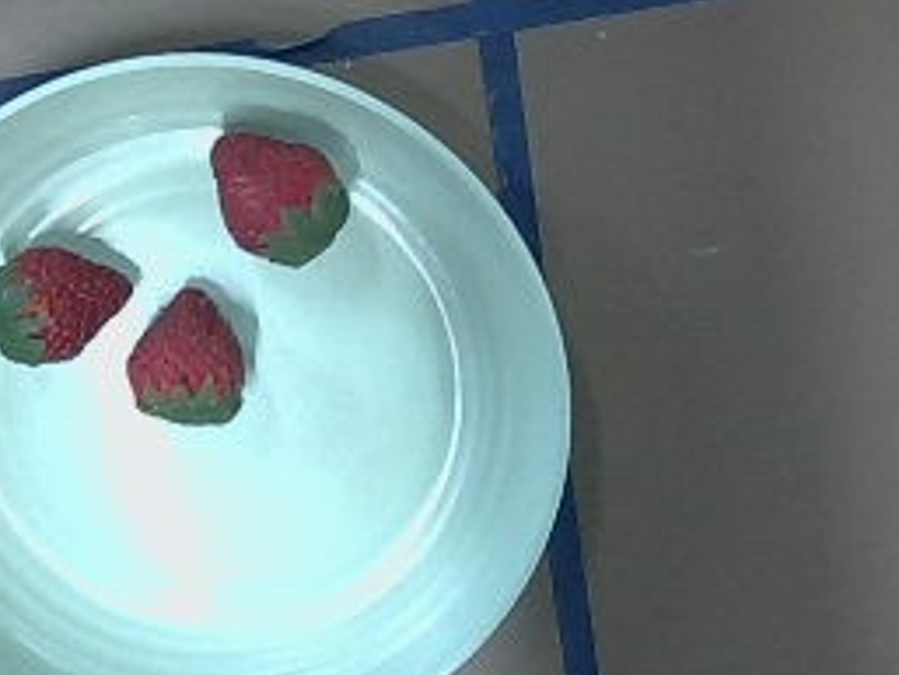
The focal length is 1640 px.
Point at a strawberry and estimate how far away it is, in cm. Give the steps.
Position in the image: (281, 201)
Opposite edges: (217, 185), (343, 216)
Apparent span = √((343 - 217)² + (216 - 185)²) = 130 px
Actual span ≈ 3.3 cm
Distance = focal length × actual span / apparent span = 1640 × 3.3 / 130 = 41.6 cm
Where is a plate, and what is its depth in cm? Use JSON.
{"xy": [236, 589], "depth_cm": 46.9}
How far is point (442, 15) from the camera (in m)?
0.44
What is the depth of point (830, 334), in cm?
45.6
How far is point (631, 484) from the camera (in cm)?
46.7
